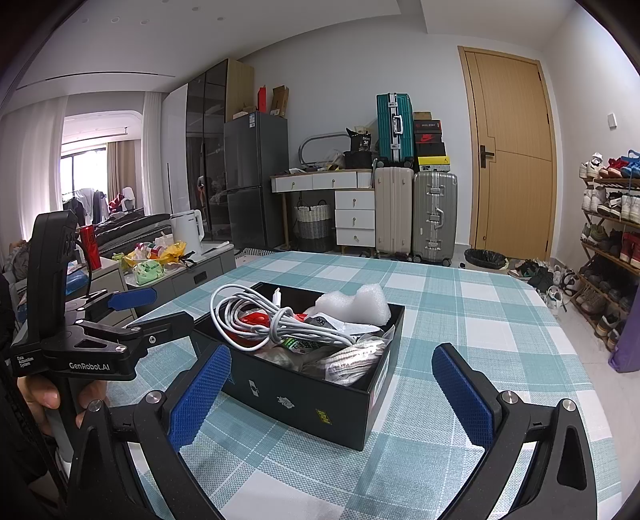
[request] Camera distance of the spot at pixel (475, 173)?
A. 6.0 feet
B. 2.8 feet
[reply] A
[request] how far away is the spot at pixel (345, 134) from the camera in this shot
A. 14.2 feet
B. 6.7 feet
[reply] B
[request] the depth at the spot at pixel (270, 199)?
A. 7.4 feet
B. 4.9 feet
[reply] A
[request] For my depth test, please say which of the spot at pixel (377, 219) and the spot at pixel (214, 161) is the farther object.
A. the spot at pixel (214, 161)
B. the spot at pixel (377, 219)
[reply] A
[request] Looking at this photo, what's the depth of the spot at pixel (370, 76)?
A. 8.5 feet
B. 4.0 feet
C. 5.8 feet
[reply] C
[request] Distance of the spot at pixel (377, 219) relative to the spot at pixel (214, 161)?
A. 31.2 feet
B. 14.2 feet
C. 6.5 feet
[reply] C
